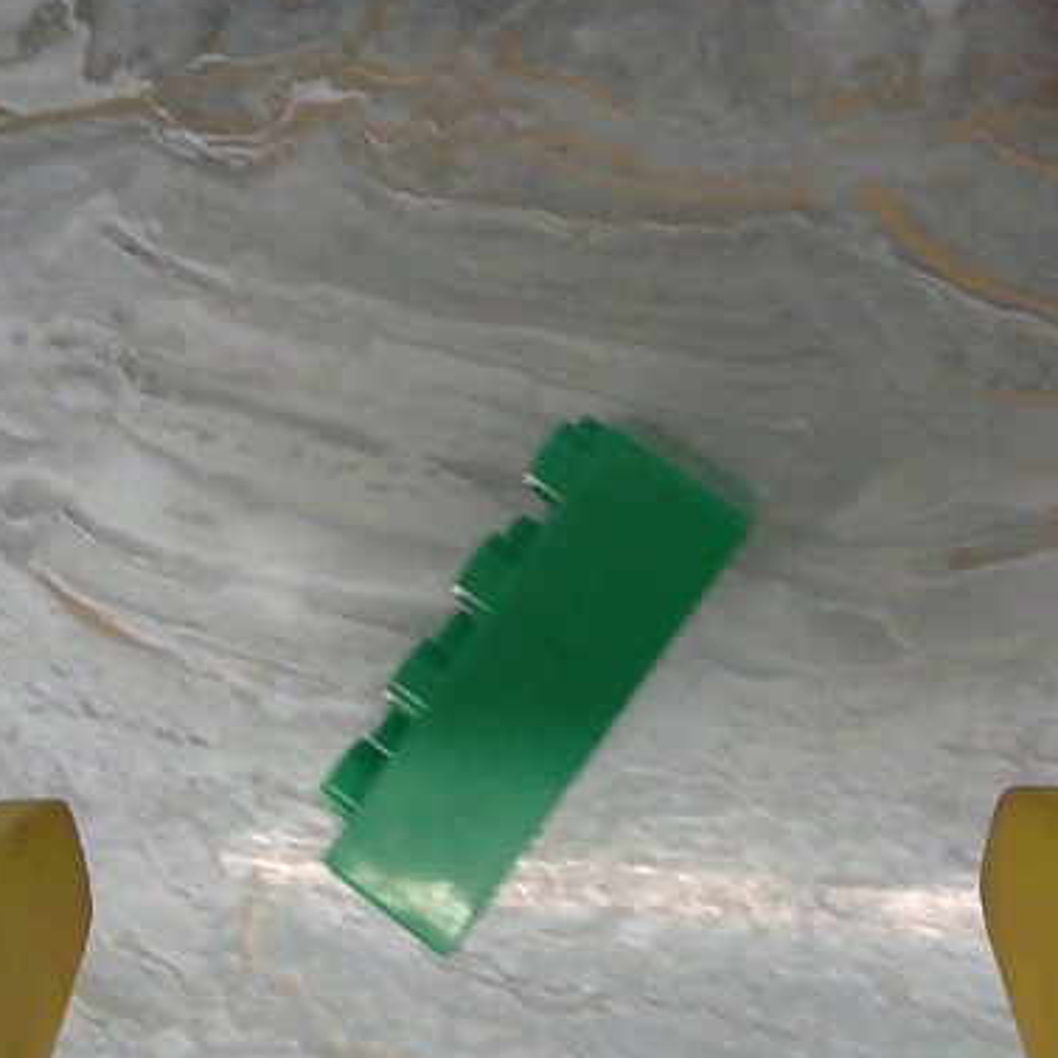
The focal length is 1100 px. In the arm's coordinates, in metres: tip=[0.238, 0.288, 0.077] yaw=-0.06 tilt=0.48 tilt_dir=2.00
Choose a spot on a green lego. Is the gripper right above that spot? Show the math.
Green lego: pixel (573, 596)
Going straight down, the gripper lands at: (600, 746)
Offset right in the image ≈ -0.003 m
Offset up in the image ≈ 0.017 m
Image right, in the arm's axes = (cos(yaw), sin(yaw)) = (cos(-0.06), sin(-0.06)) = (0.998, -0.060)
Image up, in the arm's axes = (-sin(yaw), cos(yaw)) = (0.060, 0.998)
Move = offset right × image right + offset up × image up = -0.003 × (0.998, -0.060) + 0.017 × (0.060, 0.998) = (-0.002, 0.017) m
New position = tip + move = (0.238, 0.288) + (-0.002, 0.017) = (0.236, 0.305) m
Length of the move = √((-0.002)² + 0.017²) = 0.017 m
Lined up (within 0.02 m)? 0.017 < 0.02, so yes
